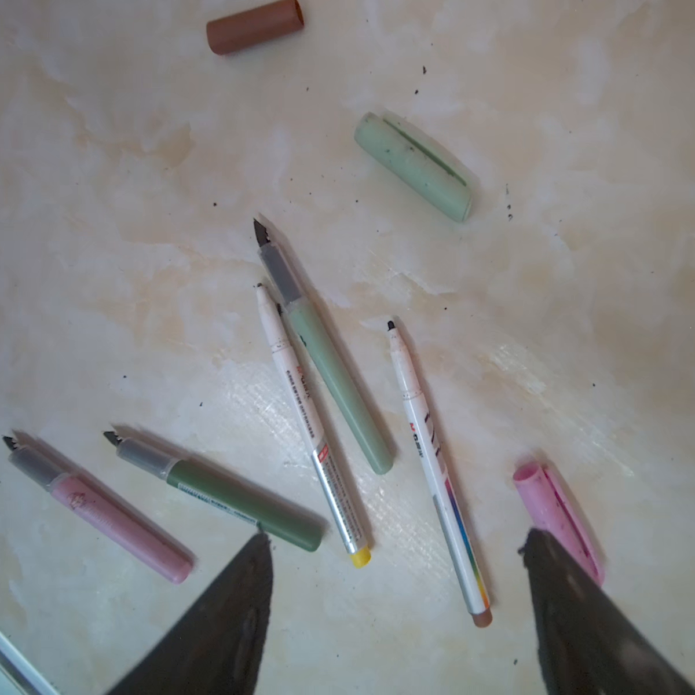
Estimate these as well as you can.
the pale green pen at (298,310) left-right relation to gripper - left
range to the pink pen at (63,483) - 201 millimeters
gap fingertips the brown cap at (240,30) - 203 millimeters
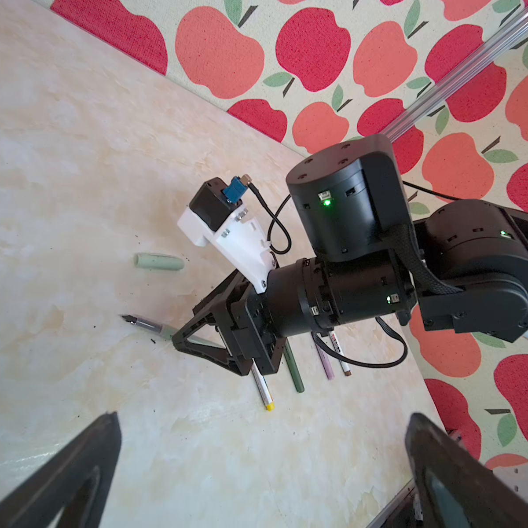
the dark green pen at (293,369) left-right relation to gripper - right
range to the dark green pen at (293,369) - 416 millimeters
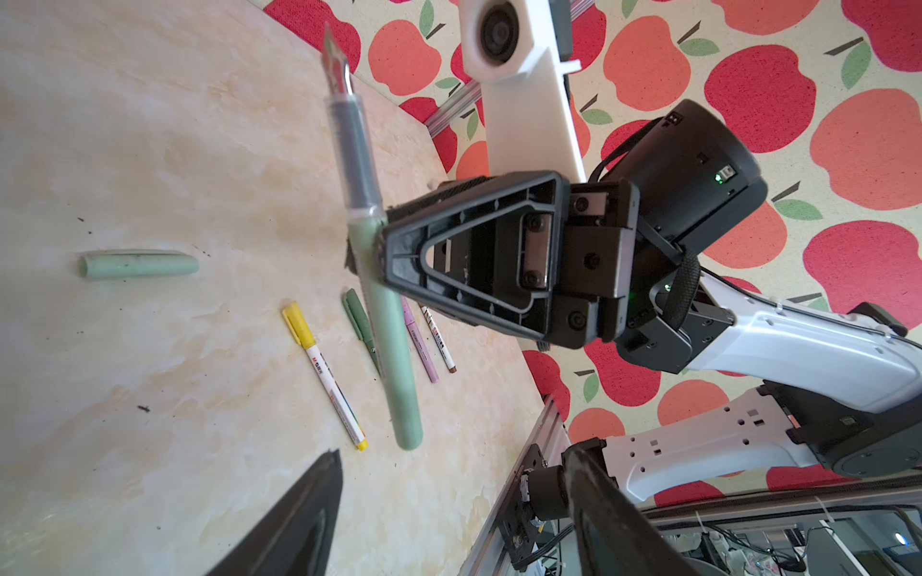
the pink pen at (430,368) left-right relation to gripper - left
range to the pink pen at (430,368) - 429 millimeters
